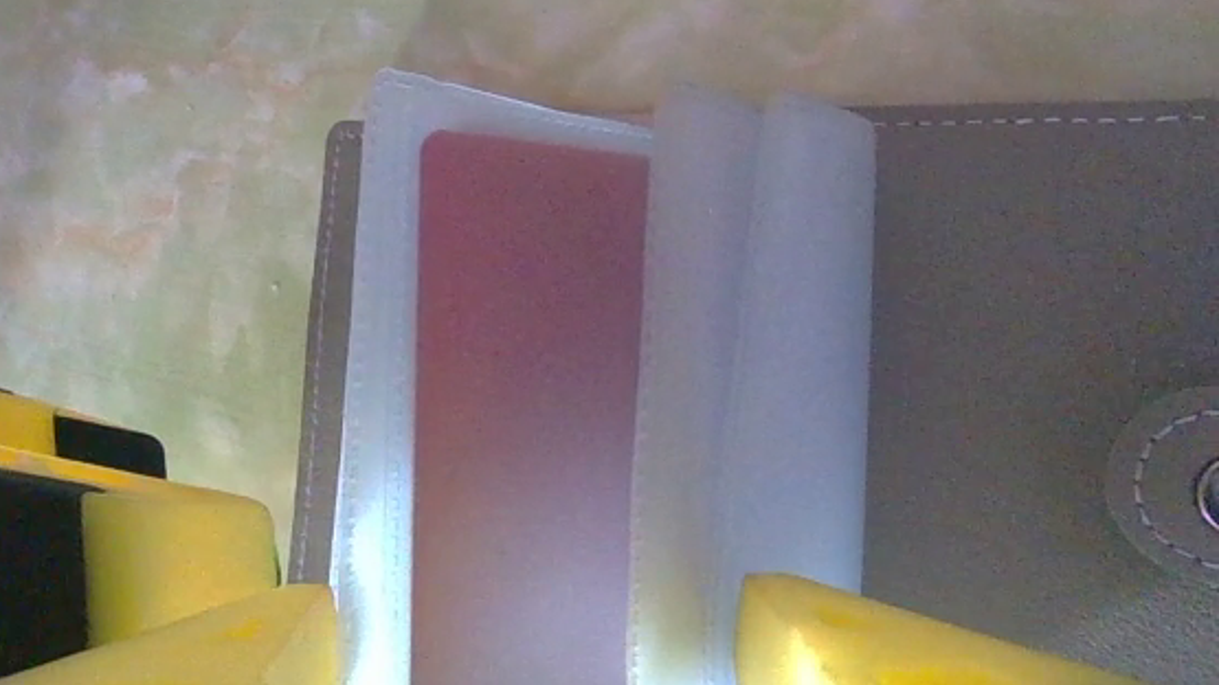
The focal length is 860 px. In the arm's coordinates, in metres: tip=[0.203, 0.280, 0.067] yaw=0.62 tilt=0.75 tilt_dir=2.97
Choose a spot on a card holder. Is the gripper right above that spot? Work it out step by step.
Card holder: pixel (1044, 330)
Where the gripper would land: (551, 615)
Offset right in the picture: about 0.047 m
Offset up in the picture: about 0.030 m
Picture right, in the arm's axes = (cos(yaw), sin(yaw)) = (cos(0.62), sin(0.62)) = (0.814, 0.581)
Picture up, in the arm's axes = (-sin(yaw), cos(yaw)) = (-0.581, 0.814)
Move = offset right * picture right + offset up * picture up = 0.047 * (0.814, 0.581) + 0.030 * (-0.581, 0.814) = (0.021, 0.052) m
Goal = tip + move = (0.203, 0.280) + (0.021, 0.052) = (0.224, 0.332) m
Distance to move = sqrt(0.021^2 + 0.052^2) = 0.056 m
Lined up (within 0.02 m)? 0.056 >= 0.02, so no
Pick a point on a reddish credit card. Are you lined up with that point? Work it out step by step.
Reddish credit card: pixel (528, 486)
Where the gripper would land: (551, 615)
Offset right in the picture: about -0.002 m
Offset up in the picture: about 0.014 m
Picture right, in the arm's axes = (cos(yaw), sin(yaw)) = (cos(0.62), sin(0.62)) = (0.814, 0.581)
Picture up, in the arm's axes = (-sin(yaw), cos(yaw)) = (-0.581, 0.814)
Move = offset right * picture right + offset up * picture up = -0.002 * (0.814, 0.581) + 0.014 * (-0.581, 0.814) = (-0.010, 0.010) m
Goal = tip + move = (0.203, 0.280) + (-0.010, 0.010) = (0.193, 0.290) m
Distance to move = sqrt((-0.010)^2 + 0.010^2) = 0.014 m
Lined up (within 0.02 m)? 0.014 < 0.02, so yes
